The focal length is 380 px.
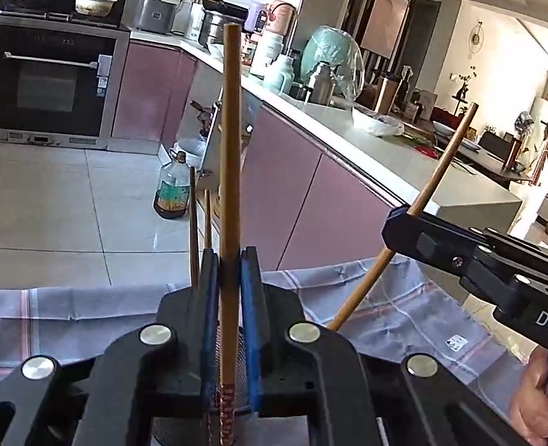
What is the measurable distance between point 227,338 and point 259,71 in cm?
177.3

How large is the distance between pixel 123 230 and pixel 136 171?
2.073ft

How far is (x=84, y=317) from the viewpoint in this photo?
355 millimetres

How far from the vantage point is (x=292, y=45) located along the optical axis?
1.731 m

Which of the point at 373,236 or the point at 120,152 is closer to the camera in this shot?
the point at 373,236

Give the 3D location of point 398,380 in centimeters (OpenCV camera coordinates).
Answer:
(2.8, 3.5, 7.7)

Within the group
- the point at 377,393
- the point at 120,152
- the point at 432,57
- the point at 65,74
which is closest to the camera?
the point at 377,393

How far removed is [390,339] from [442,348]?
9.4 cm

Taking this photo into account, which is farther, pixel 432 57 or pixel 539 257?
pixel 432 57

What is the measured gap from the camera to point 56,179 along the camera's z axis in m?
1.798

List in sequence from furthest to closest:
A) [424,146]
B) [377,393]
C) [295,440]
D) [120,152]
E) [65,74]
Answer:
[120,152]
[65,74]
[424,146]
[295,440]
[377,393]

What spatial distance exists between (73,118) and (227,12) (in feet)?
3.732

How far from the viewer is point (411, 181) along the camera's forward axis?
34.73 inches

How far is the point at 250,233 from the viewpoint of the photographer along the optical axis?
148.2 centimetres

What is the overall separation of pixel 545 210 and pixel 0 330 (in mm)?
5310

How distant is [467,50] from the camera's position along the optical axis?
401.7 centimetres

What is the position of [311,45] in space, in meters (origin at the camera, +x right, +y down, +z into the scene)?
(0.197, -0.835, 1.674)

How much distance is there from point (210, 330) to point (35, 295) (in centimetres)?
34.5

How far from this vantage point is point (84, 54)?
1.845 metres

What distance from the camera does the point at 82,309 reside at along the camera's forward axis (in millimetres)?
361

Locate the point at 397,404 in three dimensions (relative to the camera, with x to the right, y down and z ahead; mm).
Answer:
(27, 40, 73)

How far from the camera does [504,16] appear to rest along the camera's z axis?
382.4 centimetres
